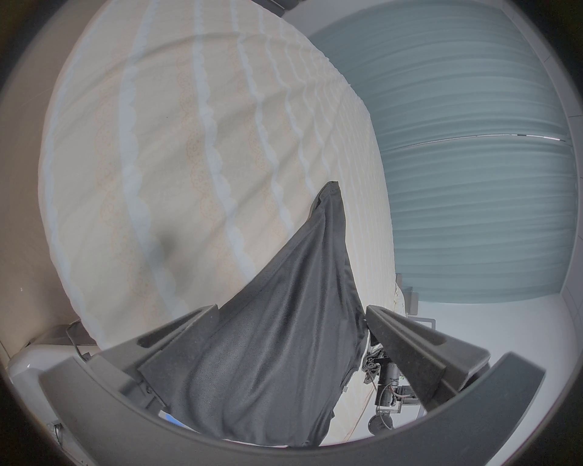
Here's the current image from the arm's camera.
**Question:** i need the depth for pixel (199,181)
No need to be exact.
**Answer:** About 12 cm from the camera.

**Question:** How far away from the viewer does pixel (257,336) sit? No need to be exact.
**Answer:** I'd say 15 cm.

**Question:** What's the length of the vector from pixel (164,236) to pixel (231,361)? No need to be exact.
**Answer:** ~14 cm

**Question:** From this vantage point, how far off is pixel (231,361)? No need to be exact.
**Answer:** The camera is 13 cm from pixel (231,361).

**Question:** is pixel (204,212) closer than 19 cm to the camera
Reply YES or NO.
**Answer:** YES

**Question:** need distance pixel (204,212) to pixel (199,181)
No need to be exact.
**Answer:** About 3 cm, straight-line.

